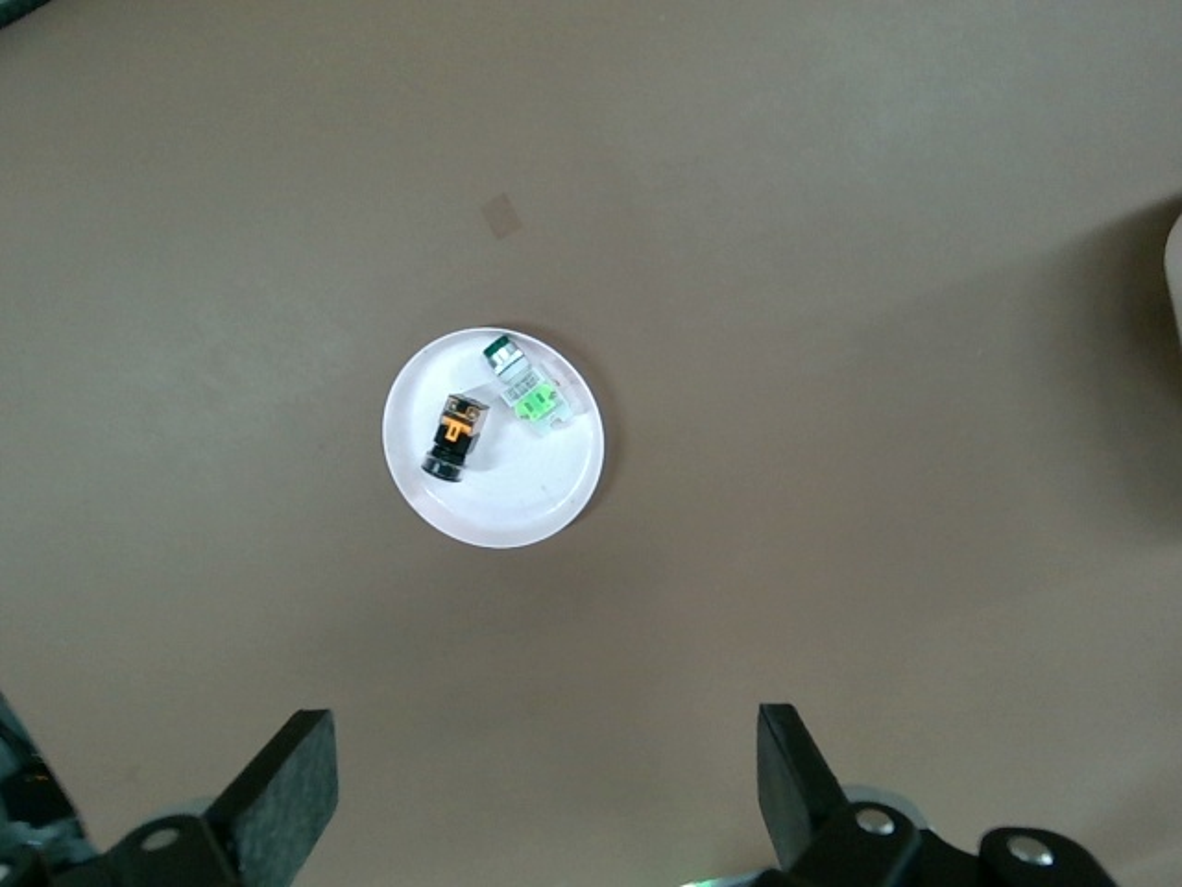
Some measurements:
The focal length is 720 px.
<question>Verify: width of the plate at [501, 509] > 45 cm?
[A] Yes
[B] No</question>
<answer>B</answer>
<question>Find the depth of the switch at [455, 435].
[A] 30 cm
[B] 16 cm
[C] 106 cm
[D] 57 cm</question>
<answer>D</answer>
